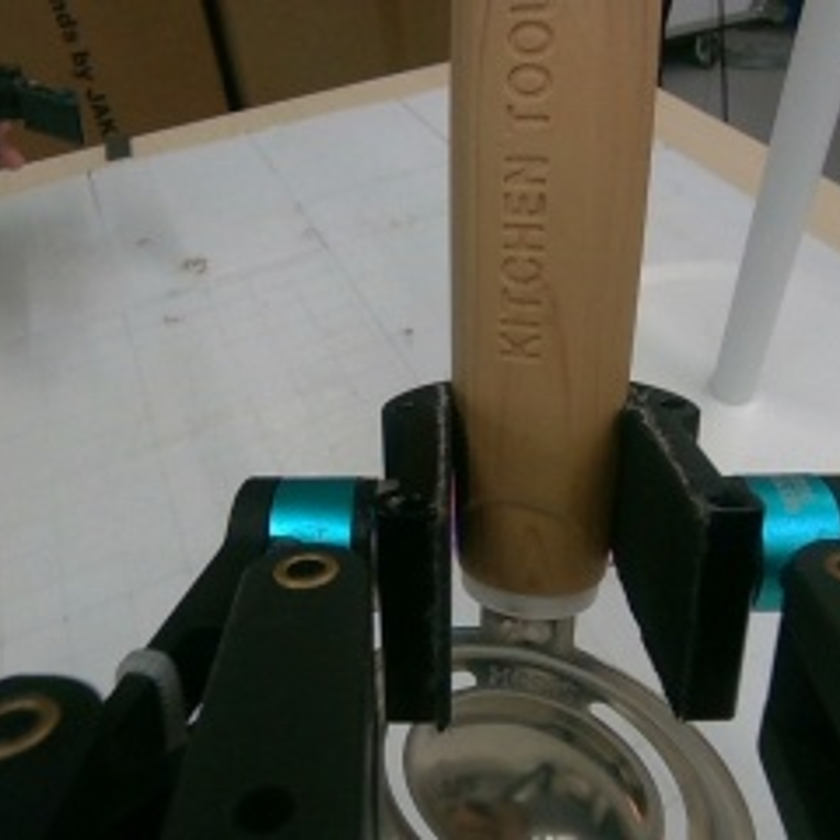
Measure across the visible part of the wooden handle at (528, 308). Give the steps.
Actual size ≈ 2.2 cm
Endpoints: (456, 308), (635, 308)
Size in the image = 635 - 456 = 179 px
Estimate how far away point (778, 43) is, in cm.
244.2
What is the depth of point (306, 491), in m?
0.080
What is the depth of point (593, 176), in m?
0.085
